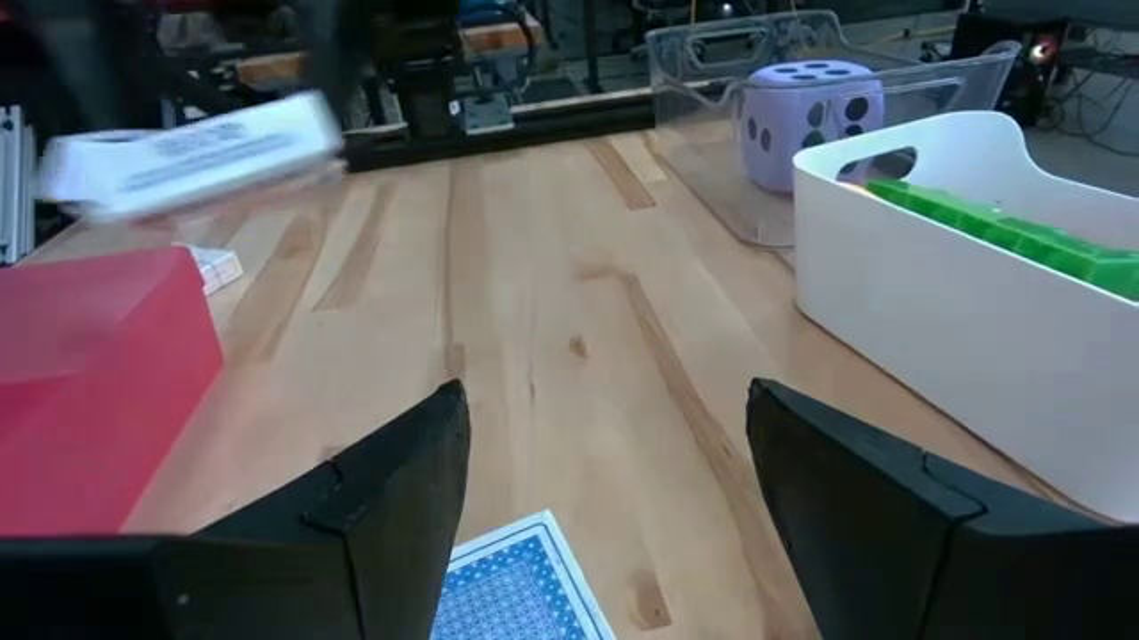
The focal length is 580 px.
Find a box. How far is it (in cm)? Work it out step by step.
Pixel: (187, 152)
Edges: (184, 126), (198, 203)
Apparent span = √((198 - 184)² + (203 - 126)²) = 78 px
Physical span ≈ 2.2 cm
Depth = focal length × physical span / apparent span = 580 × 2.2 / 78 = 16.4 cm
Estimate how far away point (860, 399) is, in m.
0.259
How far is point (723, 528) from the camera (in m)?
0.211
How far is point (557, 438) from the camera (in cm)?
25.7
